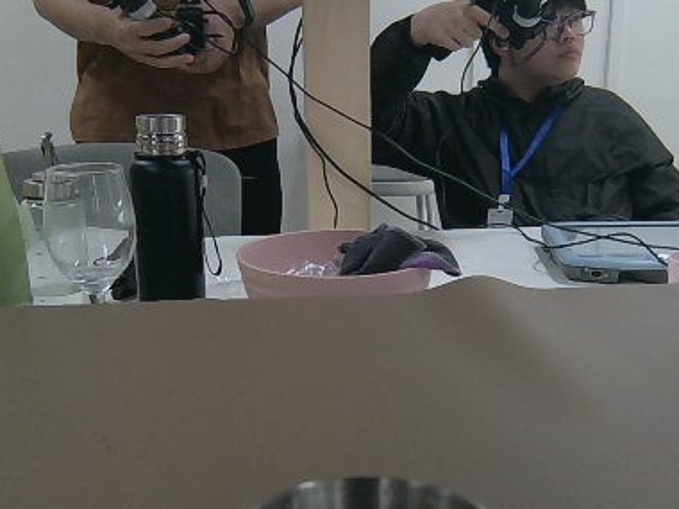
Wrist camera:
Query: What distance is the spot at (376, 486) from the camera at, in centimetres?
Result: Looks like 14 cm.
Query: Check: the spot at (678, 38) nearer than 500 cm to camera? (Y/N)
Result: Y.
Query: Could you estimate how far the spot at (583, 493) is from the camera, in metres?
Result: About 0.36 m.
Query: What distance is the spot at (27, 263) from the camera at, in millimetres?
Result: Around 712 mm.
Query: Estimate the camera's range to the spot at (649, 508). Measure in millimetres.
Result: 349 mm or so.
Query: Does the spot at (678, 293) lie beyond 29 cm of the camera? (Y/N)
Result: Y.
